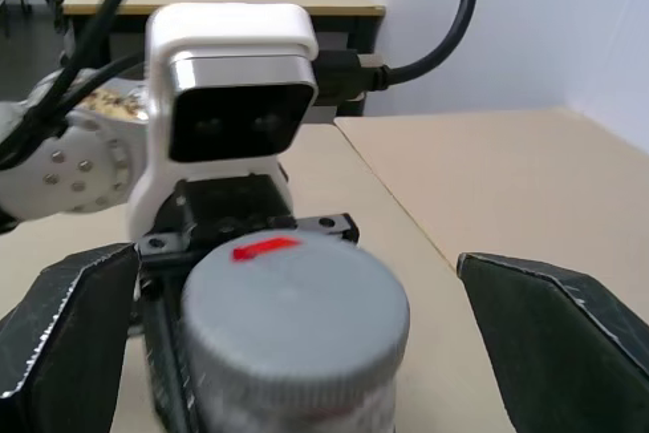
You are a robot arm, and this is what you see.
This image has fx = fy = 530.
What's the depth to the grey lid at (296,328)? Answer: 4.0 in
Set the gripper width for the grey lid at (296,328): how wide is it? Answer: 1.7 in
